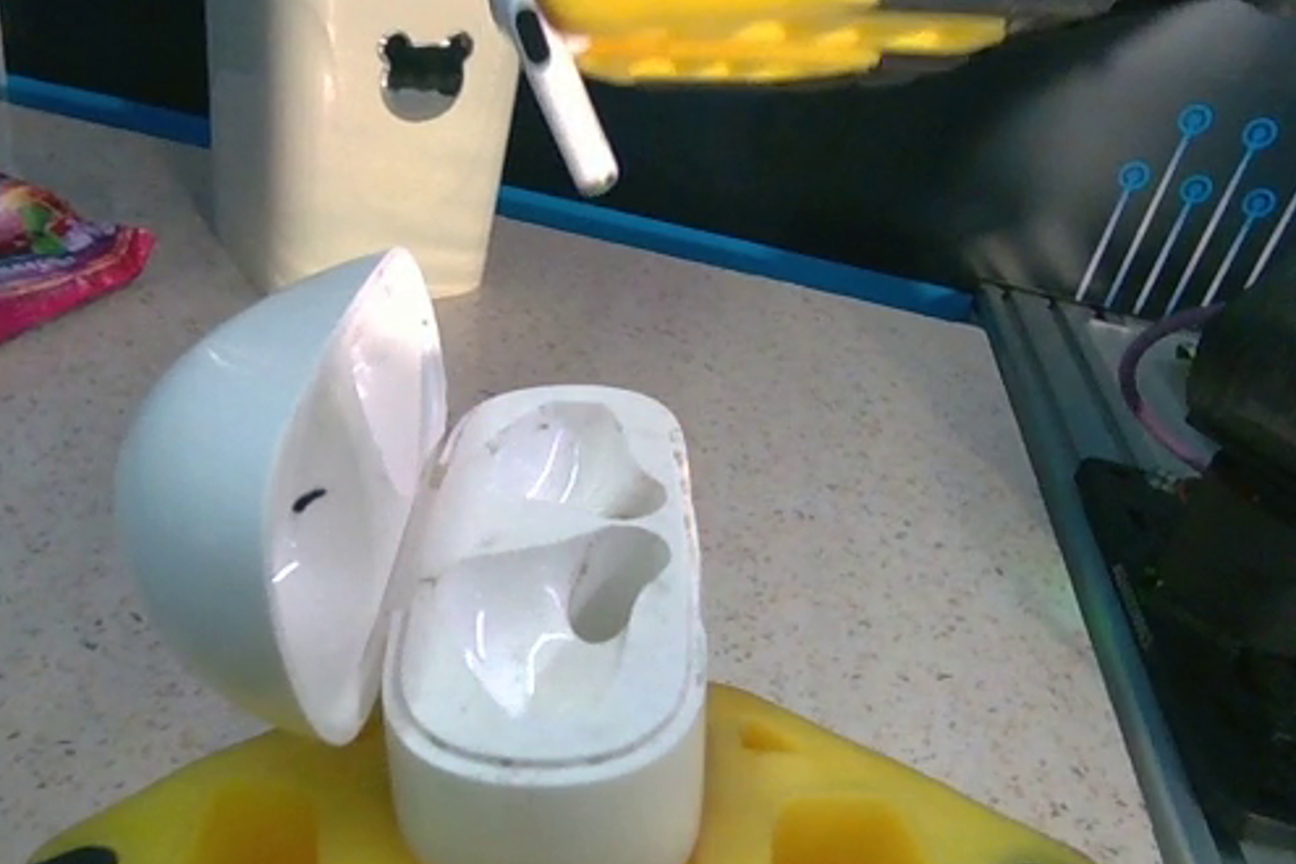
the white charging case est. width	1.7 in
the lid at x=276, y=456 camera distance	2.3 in
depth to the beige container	17.1 in
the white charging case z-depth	2.7 in
